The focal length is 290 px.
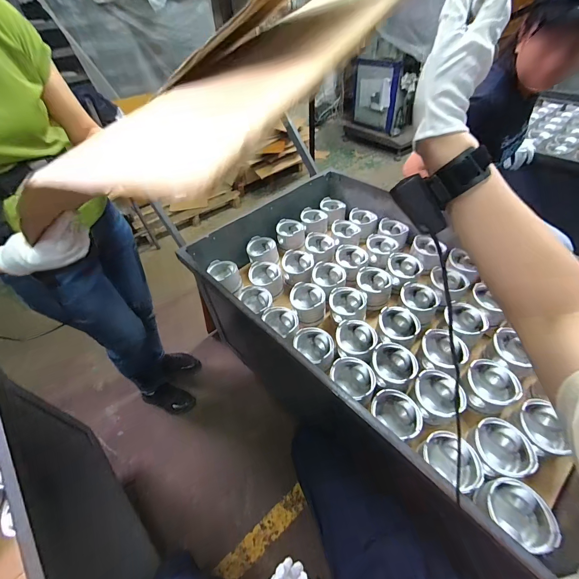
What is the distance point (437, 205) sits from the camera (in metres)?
0.328

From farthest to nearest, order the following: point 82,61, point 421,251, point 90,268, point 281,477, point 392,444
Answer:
point 82,61 → point 281,477 → point 421,251 → point 90,268 → point 392,444

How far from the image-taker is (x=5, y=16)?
0.560 metres

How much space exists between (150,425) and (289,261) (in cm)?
90.4

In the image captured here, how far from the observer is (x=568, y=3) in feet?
2.073

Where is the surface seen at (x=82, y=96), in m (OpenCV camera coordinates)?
(-0.960, -0.892, 1.361)

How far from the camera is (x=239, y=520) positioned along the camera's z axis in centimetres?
101.9

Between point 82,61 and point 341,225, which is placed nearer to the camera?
point 341,225

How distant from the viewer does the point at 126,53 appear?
188.8 centimetres

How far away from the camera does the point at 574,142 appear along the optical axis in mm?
1245

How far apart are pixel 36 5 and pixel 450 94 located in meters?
2.307

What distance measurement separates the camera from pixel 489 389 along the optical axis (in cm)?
70.2

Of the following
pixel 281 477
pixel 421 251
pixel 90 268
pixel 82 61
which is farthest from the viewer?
pixel 82 61

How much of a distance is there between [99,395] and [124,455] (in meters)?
0.333

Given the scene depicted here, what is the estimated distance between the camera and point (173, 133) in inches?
11.63

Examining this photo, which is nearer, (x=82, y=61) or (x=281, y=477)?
(x=281, y=477)

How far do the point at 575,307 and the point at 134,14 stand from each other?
2.448 meters

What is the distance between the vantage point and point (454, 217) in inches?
13.23

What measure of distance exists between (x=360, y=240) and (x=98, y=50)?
6.811 ft

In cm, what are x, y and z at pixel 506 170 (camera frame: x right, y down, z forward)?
(91.8, -50.0, 124.1)

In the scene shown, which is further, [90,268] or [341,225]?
[341,225]

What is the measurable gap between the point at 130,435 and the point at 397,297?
1166 millimetres

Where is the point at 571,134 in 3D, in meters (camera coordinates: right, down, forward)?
(1.273, -0.702, 1.329)
